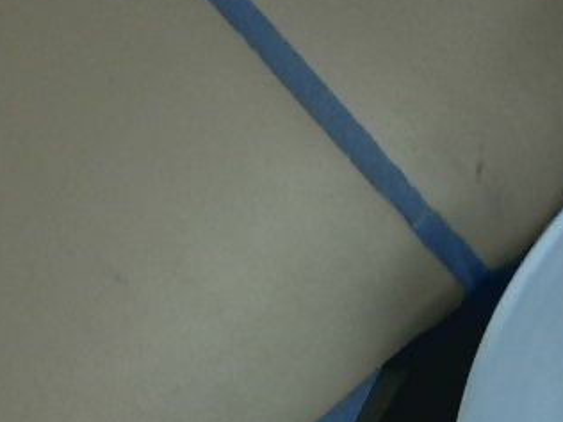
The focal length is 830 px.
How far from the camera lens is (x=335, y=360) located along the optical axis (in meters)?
0.27

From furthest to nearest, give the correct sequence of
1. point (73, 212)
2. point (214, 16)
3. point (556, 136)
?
point (73, 212)
point (214, 16)
point (556, 136)

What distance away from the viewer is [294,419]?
0.28 metres

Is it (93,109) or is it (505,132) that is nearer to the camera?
(505,132)

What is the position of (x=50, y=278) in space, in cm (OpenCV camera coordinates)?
(-7.8, 2.3, 29.4)

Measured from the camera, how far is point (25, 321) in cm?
29.8

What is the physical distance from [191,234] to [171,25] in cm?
6.6

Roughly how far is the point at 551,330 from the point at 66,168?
0.551ft

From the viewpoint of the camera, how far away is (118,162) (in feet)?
0.93

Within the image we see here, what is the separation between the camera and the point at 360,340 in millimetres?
268

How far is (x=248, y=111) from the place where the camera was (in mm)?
269

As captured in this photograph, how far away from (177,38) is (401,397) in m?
0.13

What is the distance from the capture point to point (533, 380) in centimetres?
20.5

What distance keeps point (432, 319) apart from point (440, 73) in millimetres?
77

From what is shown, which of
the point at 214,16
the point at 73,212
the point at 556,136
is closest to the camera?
the point at 556,136

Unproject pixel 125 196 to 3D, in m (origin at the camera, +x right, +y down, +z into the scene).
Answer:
(-0.051, -0.004, 0.283)

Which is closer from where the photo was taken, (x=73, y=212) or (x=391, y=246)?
(x=391, y=246)

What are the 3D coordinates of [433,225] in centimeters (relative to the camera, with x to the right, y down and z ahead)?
(4.8, 0.4, 25.7)

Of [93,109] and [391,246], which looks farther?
[93,109]

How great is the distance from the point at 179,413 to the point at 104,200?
77mm

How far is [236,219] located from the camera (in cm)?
27.4

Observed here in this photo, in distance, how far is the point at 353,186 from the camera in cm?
26.3

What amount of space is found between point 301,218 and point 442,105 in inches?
2.26
